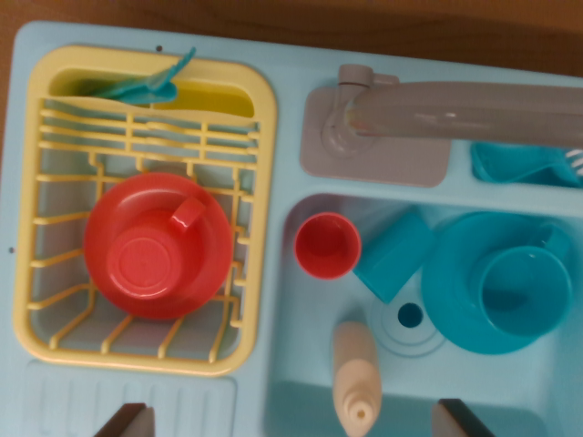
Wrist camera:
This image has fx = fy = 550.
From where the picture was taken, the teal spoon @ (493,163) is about 33.0 cm away.
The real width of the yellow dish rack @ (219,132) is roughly 14.1 cm.
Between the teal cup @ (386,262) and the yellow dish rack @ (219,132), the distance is 13.9 cm.
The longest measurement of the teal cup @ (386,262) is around 5.8 cm.
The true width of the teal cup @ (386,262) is 3.4 cm.
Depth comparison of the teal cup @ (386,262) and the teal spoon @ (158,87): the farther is the teal cup.
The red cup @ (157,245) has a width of 9.7 cm.
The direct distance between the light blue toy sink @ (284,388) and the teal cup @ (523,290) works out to 18.1 cm.
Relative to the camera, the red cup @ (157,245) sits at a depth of 33.8 cm.
